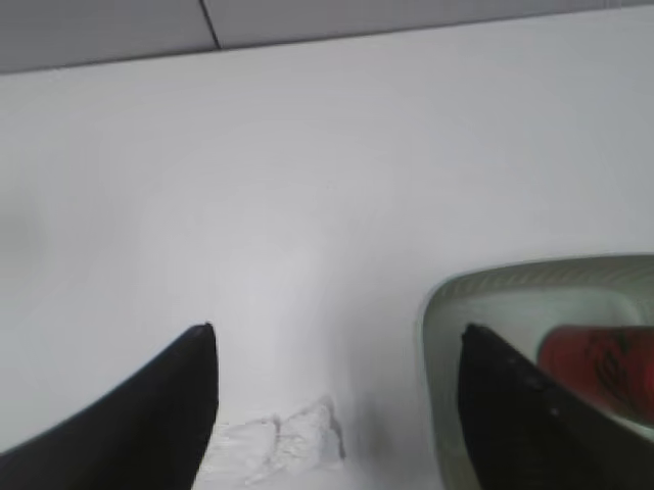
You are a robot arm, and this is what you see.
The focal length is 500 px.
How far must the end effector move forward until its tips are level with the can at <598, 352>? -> 17.9 centimetres.
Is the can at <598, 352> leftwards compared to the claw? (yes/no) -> No.
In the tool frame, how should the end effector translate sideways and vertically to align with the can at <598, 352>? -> 17.0 centimetres right, 11.6 centimetres down.
